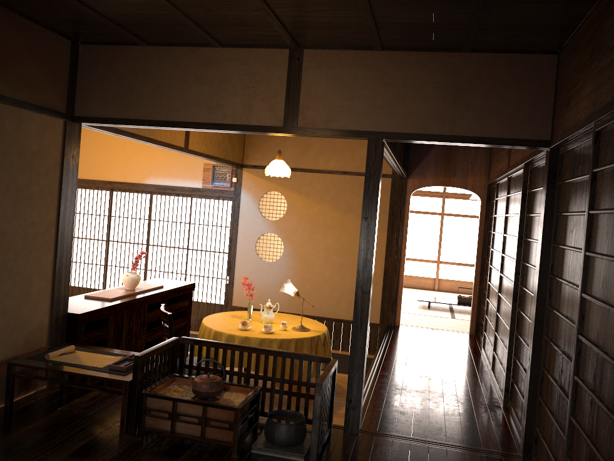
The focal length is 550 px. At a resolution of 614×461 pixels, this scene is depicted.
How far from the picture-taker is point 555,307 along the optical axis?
3.31m

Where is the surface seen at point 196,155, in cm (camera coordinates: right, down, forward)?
(-128, -87, 644)

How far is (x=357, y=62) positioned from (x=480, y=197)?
412 centimetres

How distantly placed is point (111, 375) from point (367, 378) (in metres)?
2.38

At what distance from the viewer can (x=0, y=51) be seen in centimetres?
348

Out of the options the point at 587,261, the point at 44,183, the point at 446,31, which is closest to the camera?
the point at 587,261

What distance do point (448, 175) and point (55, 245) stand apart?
503 centimetres

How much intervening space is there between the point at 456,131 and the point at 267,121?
50.9 inches

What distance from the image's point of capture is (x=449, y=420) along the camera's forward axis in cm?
418

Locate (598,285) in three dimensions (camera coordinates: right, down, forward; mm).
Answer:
(1252, 237, 2375)

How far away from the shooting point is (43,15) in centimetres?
361

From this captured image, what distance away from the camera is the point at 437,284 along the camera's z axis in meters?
11.5

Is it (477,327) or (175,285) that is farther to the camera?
(477,327)

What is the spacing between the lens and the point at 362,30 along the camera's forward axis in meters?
3.36

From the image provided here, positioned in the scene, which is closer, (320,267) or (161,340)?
(161,340)

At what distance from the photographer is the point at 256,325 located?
574cm

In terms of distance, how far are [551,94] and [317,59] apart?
1.54 m

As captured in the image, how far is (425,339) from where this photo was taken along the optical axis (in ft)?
22.5

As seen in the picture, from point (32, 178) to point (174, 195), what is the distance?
4.44m

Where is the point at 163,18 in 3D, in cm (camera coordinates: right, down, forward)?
(-90, -133, 345)

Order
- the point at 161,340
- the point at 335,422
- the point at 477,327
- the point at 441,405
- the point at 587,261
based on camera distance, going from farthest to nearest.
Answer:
the point at 477,327
the point at 161,340
the point at 335,422
the point at 441,405
the point at 587,261

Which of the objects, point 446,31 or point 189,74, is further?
point 189,74

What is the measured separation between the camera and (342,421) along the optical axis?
204 inches
